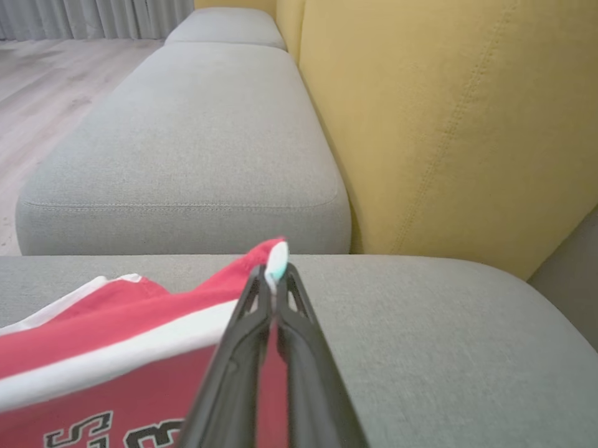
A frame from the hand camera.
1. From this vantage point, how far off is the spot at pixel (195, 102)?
26.9in
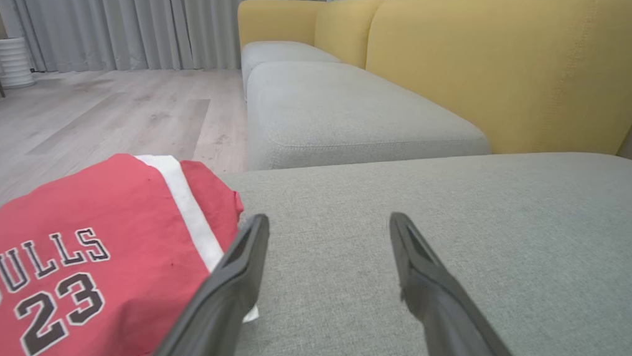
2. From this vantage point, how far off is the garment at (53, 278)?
6.0in
